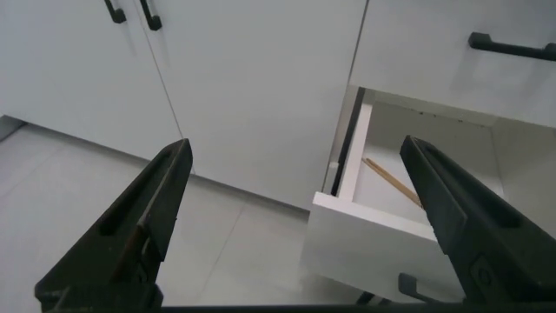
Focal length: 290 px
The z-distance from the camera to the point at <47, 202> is 88.0 centimeters.
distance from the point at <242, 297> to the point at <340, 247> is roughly 45.1 centimeters
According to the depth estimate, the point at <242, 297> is 72.0 centimeters from the camera.
